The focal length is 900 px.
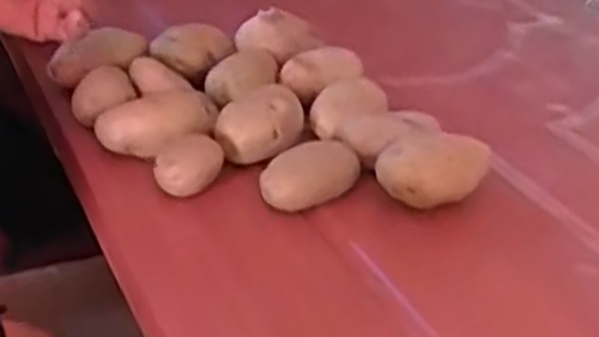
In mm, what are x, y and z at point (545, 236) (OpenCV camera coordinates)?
(184, 51, 679)

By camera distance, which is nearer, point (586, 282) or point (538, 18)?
point (586, 282)

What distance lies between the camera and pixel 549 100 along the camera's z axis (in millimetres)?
896

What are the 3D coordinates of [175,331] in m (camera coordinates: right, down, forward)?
(-0.091, 0.119, 0.660)

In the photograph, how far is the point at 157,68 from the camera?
0.819 metres

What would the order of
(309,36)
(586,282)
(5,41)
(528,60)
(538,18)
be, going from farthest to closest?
(538,18) → (528,60) → (309,36) → (5,41) → (586,282)

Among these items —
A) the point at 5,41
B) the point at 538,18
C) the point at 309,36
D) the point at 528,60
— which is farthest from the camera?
the point at 538,18

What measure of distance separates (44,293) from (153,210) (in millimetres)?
231

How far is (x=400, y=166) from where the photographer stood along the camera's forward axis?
0.693 metres

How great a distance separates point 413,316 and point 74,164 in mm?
330

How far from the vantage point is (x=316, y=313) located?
65.2 centimetres

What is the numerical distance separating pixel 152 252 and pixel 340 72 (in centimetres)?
25.0

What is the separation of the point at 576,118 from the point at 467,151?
0.228m

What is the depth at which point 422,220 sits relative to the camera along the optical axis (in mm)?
693

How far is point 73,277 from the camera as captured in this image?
0.876 metres

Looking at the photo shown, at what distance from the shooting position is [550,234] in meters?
0.681

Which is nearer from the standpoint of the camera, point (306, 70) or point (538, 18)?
point (306, 70)

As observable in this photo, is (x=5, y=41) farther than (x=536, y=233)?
Yes

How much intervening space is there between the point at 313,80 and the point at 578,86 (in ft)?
0.969

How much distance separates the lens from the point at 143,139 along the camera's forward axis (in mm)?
722

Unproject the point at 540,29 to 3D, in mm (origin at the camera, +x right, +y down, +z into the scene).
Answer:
(281, -162, 1059)

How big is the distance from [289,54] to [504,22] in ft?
1.083

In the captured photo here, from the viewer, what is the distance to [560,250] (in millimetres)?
671
